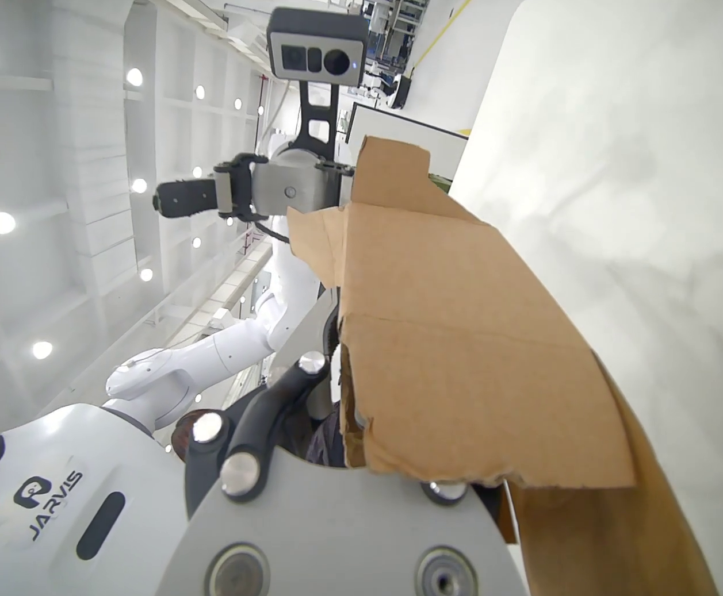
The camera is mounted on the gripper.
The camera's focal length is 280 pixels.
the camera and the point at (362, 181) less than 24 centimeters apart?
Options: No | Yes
Yes

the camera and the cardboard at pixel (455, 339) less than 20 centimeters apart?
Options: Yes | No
Yes

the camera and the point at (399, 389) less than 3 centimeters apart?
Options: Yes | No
No

